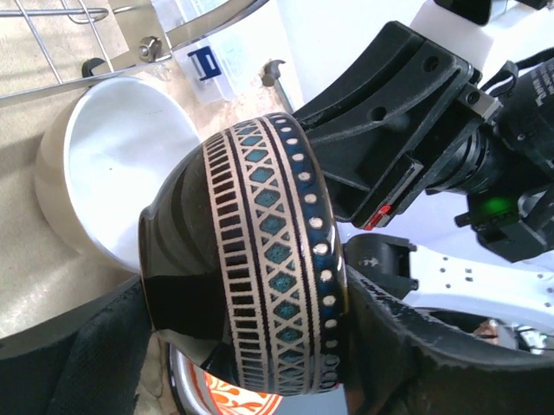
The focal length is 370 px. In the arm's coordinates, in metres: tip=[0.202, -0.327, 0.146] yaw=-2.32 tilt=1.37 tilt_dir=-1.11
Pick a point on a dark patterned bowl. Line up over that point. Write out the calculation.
Dark patterned bowl: pixel (243, 265)
Going straight down, the gripper lands at: (42, 291)
Error right in the image ≈ -0.036 m (as if seen from straight overhead; perspective puts the point's pixel right of the landing spot)
Error up in the image ≈ -0.004 m
Image right, in the arm's axes = (cos(yaw), sin(yaw)) = (cos(-2.32), sin(-2.32)) = (-0.681, -0.732)
Image up, in the arm's axes = (-sin(yaw), cos(yaw)) = (0.732, -0.681)
Move = error right * image right + error up * image up = -0.036 * (-0.681, -0.732) + (-0.004) * (0.732, -0.681) = (0.022, 0.029) m
Target = tip + move = (0.202, -0.327) + (0.022, 0.029) = (0.224, -0.298) m
Distance to move = sqrt(0.022^2 + 0.029^2) = 0.036 m
Lined up before the move (within 0.02 m)? 0.036 >= 0.02, so no
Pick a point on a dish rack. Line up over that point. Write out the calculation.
Dish rack: pixel (144, 55)
Going straight down, the gripper lands at: (42, 291)
Error right in the image ≈ -0.004 m
Error up in the image ≈ 0.137 m
Image right, in the arm's axes = (cos(yaw), sin(yaw)) = (cos(-2.32), sin(-2.32)) = (-0.681, -0.732)
Image up, in the arm's axes = (-sin(yaw), cos(yaw)) = (0.732, -0.681)
Move = error right * image right + error up * image up = -0.004 * (-0.681, -0.732) + 0.137 * (0.732, -0.681) = (0.103, -0.090) m
Target = tip + move = (0.202, -0.327) + (0.103, -0.090) = (0.305, -0.417) m
Distance to move = sqrt(0.103^2 + (-0.090)^2) = 0.137 m
Lined up before the move (within 0.02 m)? 0.137 >= 0.02, so no
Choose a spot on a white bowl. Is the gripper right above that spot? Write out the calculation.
White bowl: pixel (121, 136)
Going straight down, the gripper lands at: (42, 291)
Error right in the image ≈ 0.021 m
Error up in the image ≈ 0.107 m
Image right, in the arm's axes = (cos(yaw), sin(yaw)) = (cos(-2.32), sin(-2.32)) = (-0.681, -0.732)
Image up, in the arm's axes = (-sin(yaw), cos(yaw)) = (0.732, -0.681)
Move = error right * image right + error up * image up = 0.021 * (-0.681, -0.732) + 0.107 * (0.732, -0.681) = (0.064, -0.088) m
Target = tip + move = (0.202, -0.327) + (0.064, -0.088) = (0.266, -0.415) m
Distance to move = sqrt(0.064^2 + (-0.088)^2) = 0.109 m
Lined up (within 0.02 m)? 0.109 >= 0.02, so no
